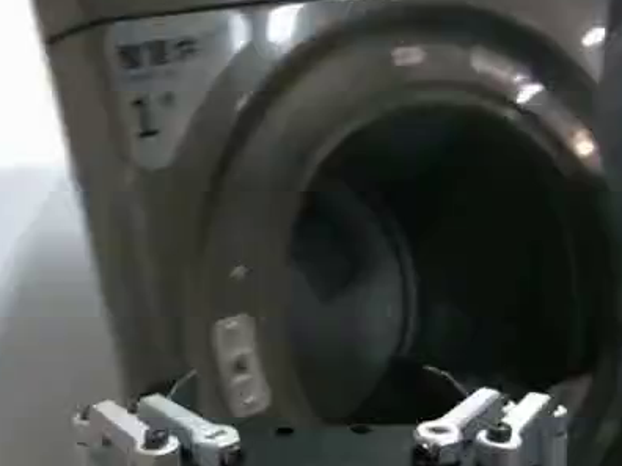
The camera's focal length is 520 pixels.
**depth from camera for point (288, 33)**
Measured from the camera, point (288, 33) is 18.2 in away.

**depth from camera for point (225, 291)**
Measured from the camera, point (225, 291) is 16.7 in away.

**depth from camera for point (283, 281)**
Measured from the camera, point (283, 281) is 17.7 in away.

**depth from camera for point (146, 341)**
Measured from the camera, point (146, 341) is 16.3 in away.

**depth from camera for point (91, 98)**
Measured from the camera, point (91, 98) is 16.6 in away.

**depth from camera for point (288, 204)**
Measured from the camera, point (288, 204) is 17.4 in away.

